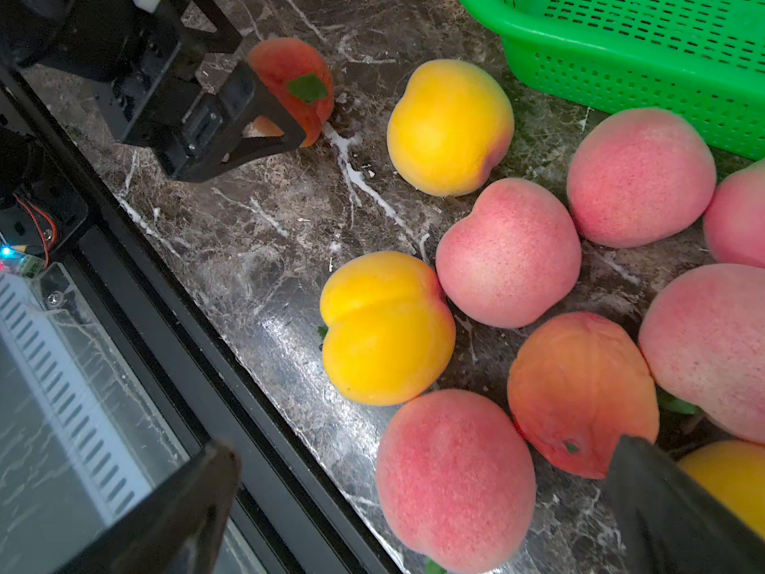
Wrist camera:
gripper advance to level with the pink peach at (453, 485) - 5cm
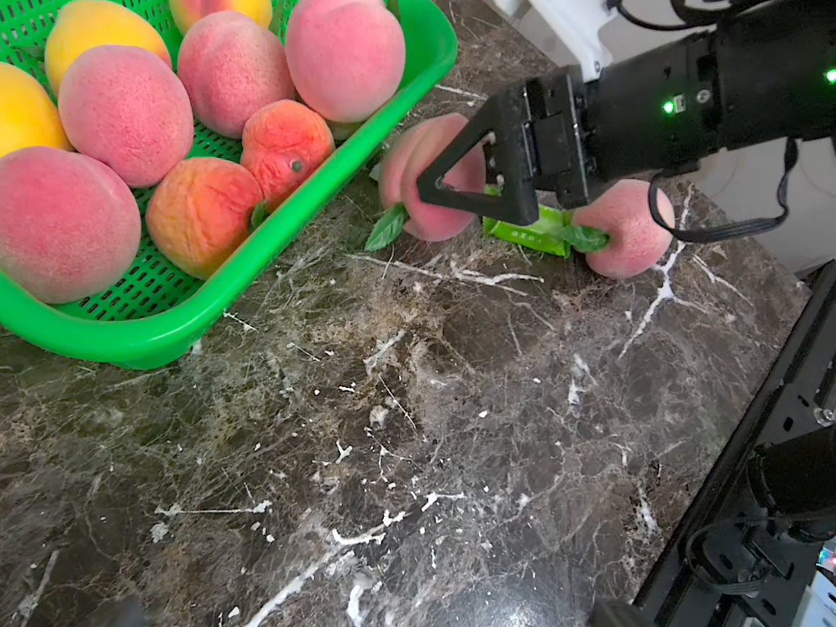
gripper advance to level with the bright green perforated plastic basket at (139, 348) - 13cm
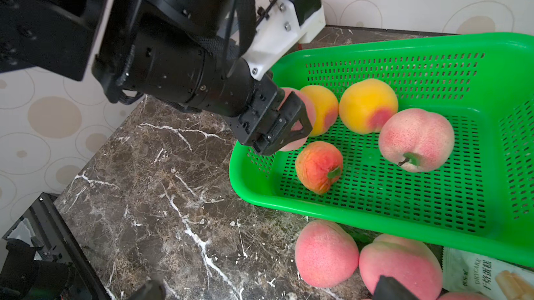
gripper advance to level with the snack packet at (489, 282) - 10cm
